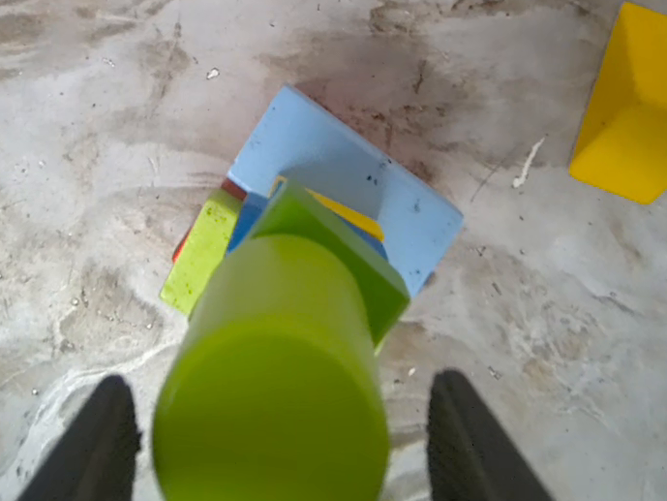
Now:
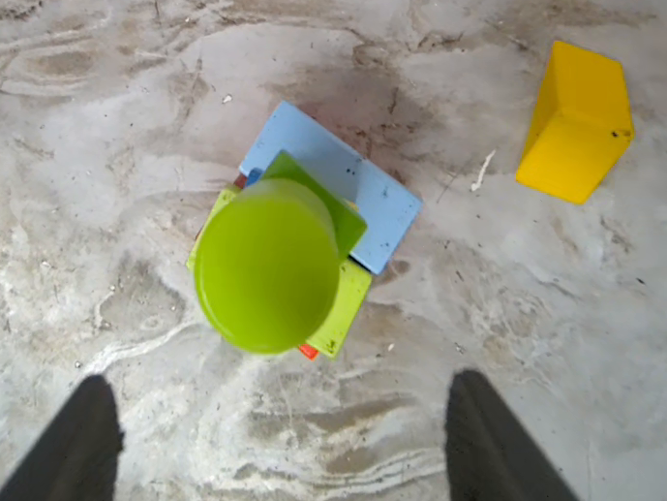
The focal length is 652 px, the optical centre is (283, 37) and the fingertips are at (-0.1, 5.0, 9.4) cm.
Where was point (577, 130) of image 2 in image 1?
[657, 123]
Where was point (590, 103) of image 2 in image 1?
out of view
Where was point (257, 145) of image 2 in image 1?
[254, 143]
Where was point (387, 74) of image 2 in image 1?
[413, 43]
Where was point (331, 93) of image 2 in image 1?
[342, 67]
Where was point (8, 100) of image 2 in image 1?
out of view
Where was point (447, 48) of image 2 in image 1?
[488, 12]
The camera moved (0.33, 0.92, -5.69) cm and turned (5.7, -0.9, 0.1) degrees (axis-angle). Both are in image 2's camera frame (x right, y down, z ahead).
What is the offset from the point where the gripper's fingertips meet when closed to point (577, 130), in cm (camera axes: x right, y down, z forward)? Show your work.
Match in image 1: (657, 123)
Lens distortion: small
With the camera's turn undone = (657, 123) rotated by (-5.7, 0.9, -0.1) degrees = (678, 191)
Disparity in x = 678 - 577 = 101 px
Pixels from centre = 678 - 283 = 395 px
Depth = (focal length × move right - pixels from centre × move ahead) / disparity = (652 × 0.33 - 395 × (-5.69)) / 101 = (215.16 - (-2247.55)) / 101 = 2462.71 / 101 = 24.4 cm
Right of the camera ≈ 11.0 cm
Down from the camera ≈ 3.3 cm
Offset = (right, down, depth) - fingertips = (11.0, 3.3, 24.4) - (-0.1, 5.0, 9.4) = (11.1, -1.7, 15.0) cm
Between the fingers? no
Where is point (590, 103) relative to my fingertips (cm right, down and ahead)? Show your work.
Match in image 1: out of view, so can't triangulate
Depth ≈ 24.8 cm
Right of the camera ≈ 11.7 cm
Down from the camera ≈ 2.3 cm
Offset = (right, down, depth) - fingertips = (11.7, 2.3, 24.8) - (-0.1, 5.0, 9.4) = (11.8, -2.7, 15.4) cm
Between the fingers? no
